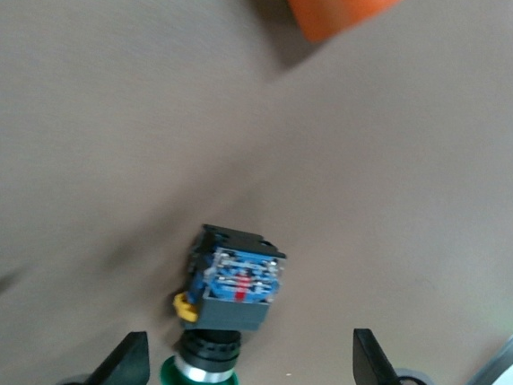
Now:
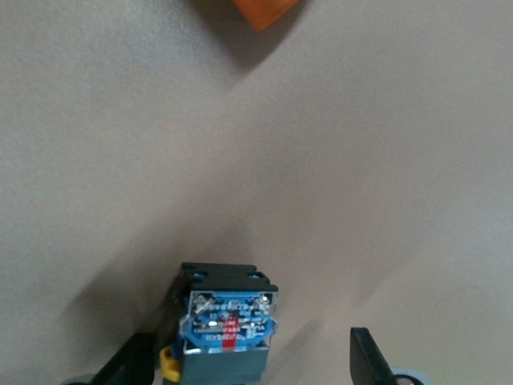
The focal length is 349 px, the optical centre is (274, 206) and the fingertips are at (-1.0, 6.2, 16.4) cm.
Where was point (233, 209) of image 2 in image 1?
[253, 185]
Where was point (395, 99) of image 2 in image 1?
[397, 113]
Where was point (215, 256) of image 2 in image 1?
[230, 222]
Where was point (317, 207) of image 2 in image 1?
[320, 194]
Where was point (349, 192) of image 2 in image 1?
[347, 185]
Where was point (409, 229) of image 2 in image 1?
[387, 224]
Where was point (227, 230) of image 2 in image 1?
[244, 201]
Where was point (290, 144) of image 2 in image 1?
[309, 137]
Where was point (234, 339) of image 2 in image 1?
[245, 292]
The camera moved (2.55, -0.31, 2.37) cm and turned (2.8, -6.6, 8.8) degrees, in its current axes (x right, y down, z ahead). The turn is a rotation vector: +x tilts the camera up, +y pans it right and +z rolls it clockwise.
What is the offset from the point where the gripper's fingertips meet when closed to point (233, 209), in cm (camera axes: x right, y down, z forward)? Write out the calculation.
Same point in image 1: (253, 185)
Lens distortion: small
Without the rotation = (253, 185) rotated by (-2.8, 6.6, -8.8) degrees = (291, 202)
Shift in x = 291 − 233 = 58 px
Pixels from centre = 291 − 274 = 17 px
Depth = (focal length × move right − pixels from centre × move ahead) / shift = (349 × 2.55 − 17 × 2.37) / 58 = (889.95 − 40.29) / 58 = 849.66 / 58 = 14.6 cm
Right of the camera = (x − centre x) × depth / focal length = (233 − 274) × 14.6 / 349 = -1.7 cm
Down from the camera = (y − centre y) × depth / focal length = (209 − 206) × 14.6 / 349 = 0.1 cm
From the fingertips = (right, down, depth) − fingertips = (-1.7, 0.1, 14.6) − (-1.0, 6.2, 16.4) = (-0.7, -6.1, -1.8) cm
Would closing now pinch that exact spot? no
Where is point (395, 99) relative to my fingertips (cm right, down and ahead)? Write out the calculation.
Same point in image 1: (397, 113)
Lens distortion: small
Without the rotation = (397, 113) rotated by (-2.8, 6.6, -8.8) degrees = (427, 106)
Shift in x = 427 − 395 = 32 px
Pixels from centre = 427 − 274 = 153 px
Depth = (focal length × move right − pixels from centre × move ahead) / shift = (349 × 2.55 − 153 × 2.37) / 32 = (889.95 − 362.61) / 32 = 527.34 / 32 = 16.5 cm
Right of the camera = (x − centre x) × depth / focal length = (395 − 274) × 16.5 / 349 = 5.7 cm
Down from the camera = (y − centre y) × depth / focal length = (99 − 206) × 16.5 / 349 = -5.1 cm
From the fingertips = (right, down, depth) − fingertips = (5.7, -5.1, 16.5) − (-1.0, 6.2, 16.4) = (6.7, -11.3, 0.1) cm
Would closing now pinch that exact spot? no
